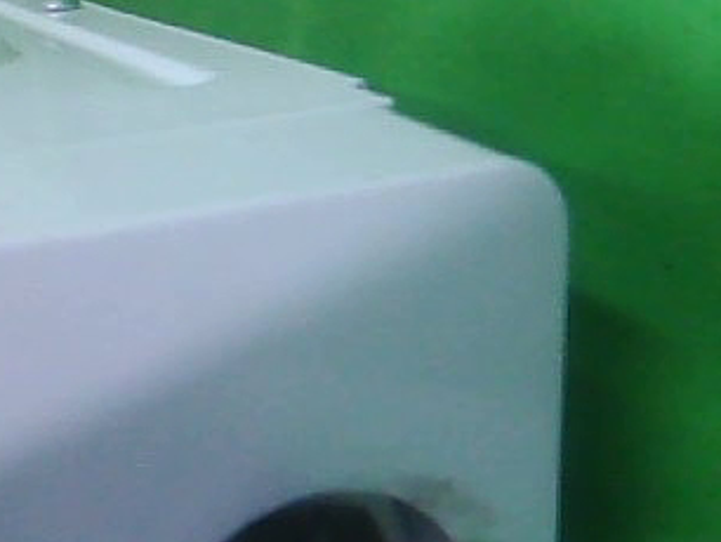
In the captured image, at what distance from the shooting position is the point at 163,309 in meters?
0.096

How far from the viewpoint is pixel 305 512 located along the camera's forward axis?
10.6 cm

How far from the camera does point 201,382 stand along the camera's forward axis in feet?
0.324

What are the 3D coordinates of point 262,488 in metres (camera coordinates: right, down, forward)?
(-0.009, 0.019, 0.103)

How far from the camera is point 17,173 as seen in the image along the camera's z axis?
110 millimetres

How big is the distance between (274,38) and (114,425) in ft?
0.350

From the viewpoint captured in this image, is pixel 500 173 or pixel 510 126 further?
pixel 510 126

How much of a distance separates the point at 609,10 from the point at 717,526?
0.053 meters

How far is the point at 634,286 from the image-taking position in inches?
4.95

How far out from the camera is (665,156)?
12.0cm

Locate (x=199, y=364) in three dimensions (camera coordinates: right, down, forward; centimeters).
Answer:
(-1.4, 0.8, 9.8)

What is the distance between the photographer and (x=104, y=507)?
0.097 metres

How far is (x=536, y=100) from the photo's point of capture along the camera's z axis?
136 mm

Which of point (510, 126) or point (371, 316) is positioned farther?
point (510, 126)

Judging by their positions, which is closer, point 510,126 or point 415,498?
point 415,498

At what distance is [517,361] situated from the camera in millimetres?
112

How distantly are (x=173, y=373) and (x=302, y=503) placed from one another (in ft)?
0.059

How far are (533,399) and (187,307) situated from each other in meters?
0.036

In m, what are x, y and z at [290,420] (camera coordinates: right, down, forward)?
(-0.006, 0.013, 0.103)

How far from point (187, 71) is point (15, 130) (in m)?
0.041

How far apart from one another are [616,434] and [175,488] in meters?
0.054
